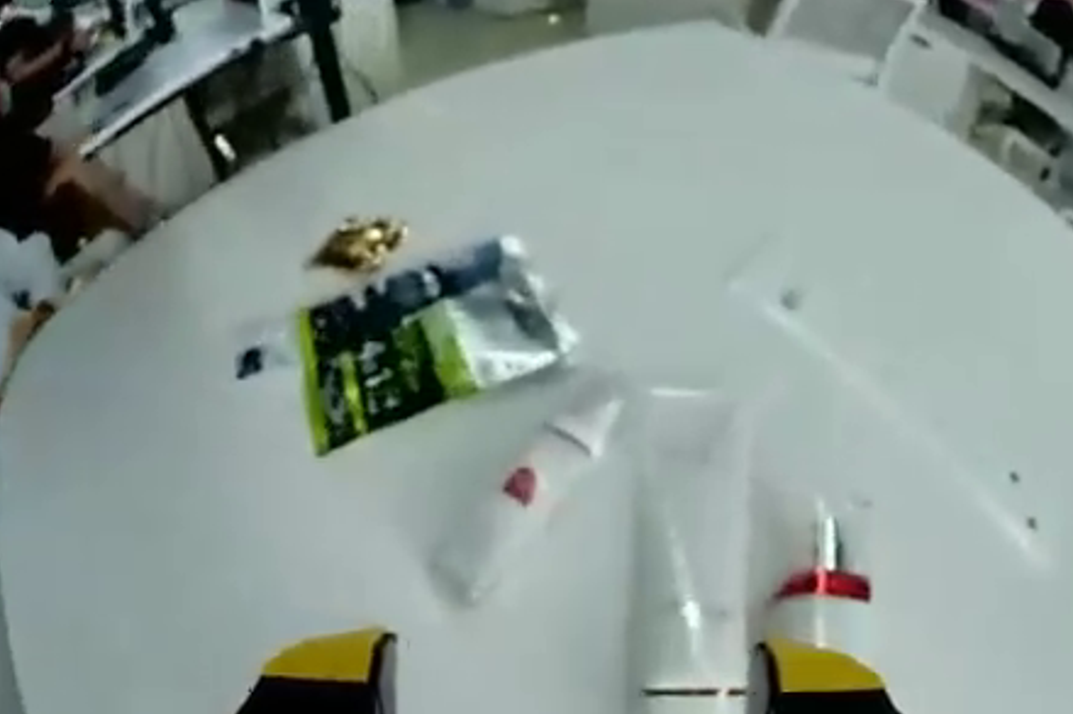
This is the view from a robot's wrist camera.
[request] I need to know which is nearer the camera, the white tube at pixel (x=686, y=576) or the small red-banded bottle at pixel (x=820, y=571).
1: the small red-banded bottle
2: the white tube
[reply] 1
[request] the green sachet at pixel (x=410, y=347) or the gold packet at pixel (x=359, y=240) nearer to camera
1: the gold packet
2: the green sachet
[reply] 2
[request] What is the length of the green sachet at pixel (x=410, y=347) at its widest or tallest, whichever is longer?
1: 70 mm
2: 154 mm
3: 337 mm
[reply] 2
